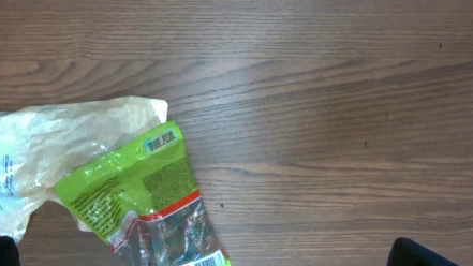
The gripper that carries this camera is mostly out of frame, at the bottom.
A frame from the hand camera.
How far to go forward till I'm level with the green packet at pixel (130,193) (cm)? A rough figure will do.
around 23 cm
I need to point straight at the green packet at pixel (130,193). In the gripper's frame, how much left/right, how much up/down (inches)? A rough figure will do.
left by 3 in and down by 6 in
